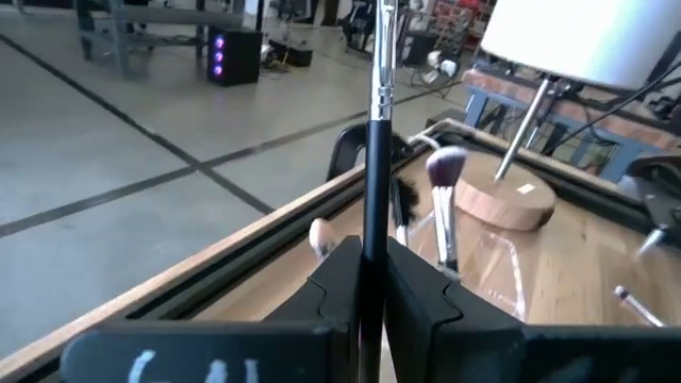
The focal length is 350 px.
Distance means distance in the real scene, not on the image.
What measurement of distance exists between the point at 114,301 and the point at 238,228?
56.13 inches

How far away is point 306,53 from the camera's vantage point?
168.42 inches

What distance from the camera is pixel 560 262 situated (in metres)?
0.357

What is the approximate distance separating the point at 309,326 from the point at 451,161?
19.9cm

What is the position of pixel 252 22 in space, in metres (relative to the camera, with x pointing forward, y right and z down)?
(3.818, -1.005, -1.920)

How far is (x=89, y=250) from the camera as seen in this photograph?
1.293m

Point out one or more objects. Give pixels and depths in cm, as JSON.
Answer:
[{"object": "held brush", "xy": [379, 127], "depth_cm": 8.5}]

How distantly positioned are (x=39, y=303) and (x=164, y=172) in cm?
89.3

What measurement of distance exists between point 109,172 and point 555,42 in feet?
6.515

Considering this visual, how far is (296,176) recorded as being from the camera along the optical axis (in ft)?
6.929

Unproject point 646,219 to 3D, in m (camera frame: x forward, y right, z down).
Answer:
(0.458, 0.407, 0.033)

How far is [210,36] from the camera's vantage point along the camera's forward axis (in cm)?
312.8

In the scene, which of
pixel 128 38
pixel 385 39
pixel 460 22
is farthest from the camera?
pixel 460 22

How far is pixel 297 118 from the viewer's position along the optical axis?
9.636 ft

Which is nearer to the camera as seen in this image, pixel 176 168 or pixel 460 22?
pixel 176 168

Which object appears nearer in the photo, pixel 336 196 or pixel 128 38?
pixel 336 196

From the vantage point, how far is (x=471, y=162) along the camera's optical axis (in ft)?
1.478

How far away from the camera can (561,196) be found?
1.642ft
